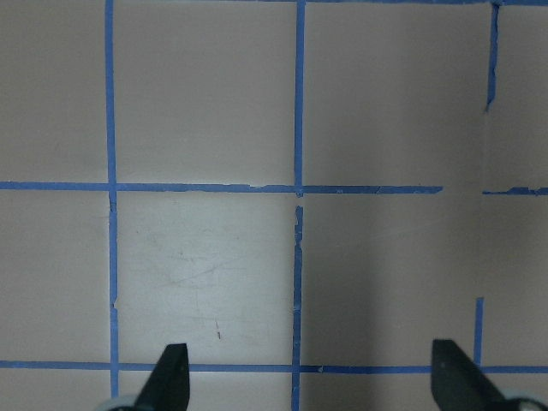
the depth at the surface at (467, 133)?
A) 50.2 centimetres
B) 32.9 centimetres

A

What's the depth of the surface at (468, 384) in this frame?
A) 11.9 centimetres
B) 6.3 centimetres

A

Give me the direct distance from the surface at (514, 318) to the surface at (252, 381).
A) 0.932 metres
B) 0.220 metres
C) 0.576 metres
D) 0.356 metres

D

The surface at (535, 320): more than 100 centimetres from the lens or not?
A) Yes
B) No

B

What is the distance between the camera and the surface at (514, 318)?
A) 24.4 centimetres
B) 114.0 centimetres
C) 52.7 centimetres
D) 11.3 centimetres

C

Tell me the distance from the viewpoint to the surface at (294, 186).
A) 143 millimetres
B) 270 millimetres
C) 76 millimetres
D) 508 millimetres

D

